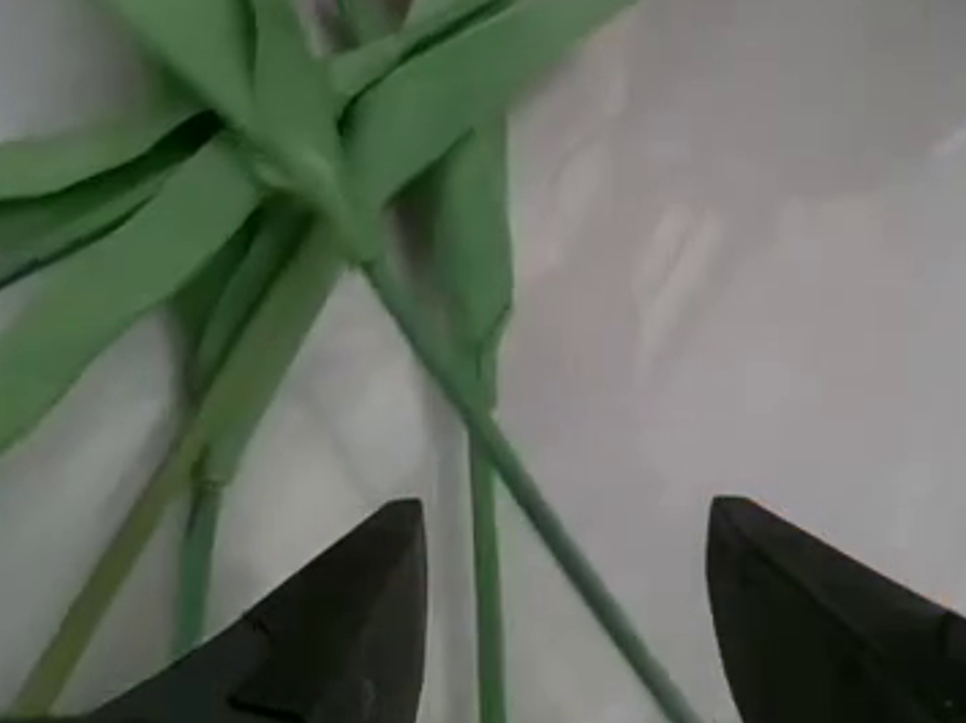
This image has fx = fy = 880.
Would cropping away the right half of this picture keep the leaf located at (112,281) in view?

Yes

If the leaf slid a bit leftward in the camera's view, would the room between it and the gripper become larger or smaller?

Larger

